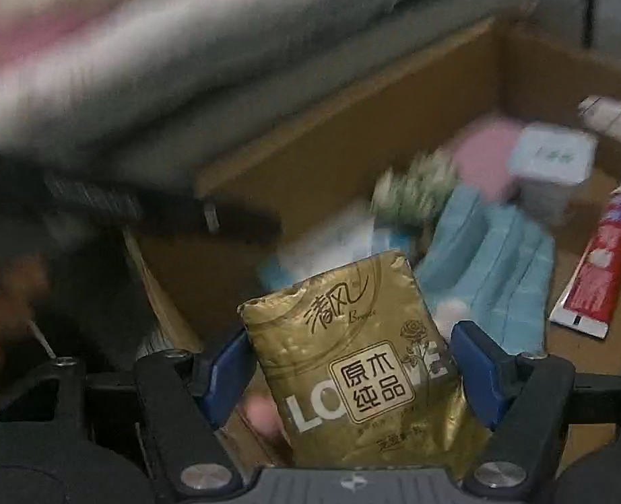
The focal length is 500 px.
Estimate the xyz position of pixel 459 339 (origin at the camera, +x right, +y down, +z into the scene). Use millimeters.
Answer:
(37, 22, 122)

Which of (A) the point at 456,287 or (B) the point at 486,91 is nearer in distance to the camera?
(A) the point at 456,287

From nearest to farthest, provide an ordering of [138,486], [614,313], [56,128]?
[138,486], [614,313], [56,128]

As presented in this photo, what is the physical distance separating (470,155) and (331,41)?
18.97 inches

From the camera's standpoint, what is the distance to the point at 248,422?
0.283m

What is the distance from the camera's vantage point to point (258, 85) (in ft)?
2.538

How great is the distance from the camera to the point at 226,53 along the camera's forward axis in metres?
0.636

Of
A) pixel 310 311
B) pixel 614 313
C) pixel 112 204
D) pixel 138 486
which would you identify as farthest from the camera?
pixel 614 313

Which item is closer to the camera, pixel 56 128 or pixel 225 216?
pixel 225 216

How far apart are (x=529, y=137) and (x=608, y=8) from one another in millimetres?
1530

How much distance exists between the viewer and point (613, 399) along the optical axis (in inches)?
3.12

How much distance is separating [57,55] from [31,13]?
0.124 m

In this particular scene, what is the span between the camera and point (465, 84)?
1.364ft

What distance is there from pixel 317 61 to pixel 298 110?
9.9 centimetres

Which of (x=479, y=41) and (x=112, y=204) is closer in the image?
(x=112, y=204)

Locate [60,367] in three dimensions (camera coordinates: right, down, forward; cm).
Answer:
(-4.8, 2.3, 8.6)

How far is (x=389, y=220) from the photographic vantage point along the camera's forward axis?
1.250ft

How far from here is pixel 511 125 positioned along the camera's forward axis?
42.4cm

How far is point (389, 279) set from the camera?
0.127 metres

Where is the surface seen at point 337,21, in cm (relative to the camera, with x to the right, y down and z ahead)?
(3.5, -34.0, 68.9)

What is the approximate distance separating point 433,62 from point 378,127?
7.3cm

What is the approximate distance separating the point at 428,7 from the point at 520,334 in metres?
0.771

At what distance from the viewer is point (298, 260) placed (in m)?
0.391
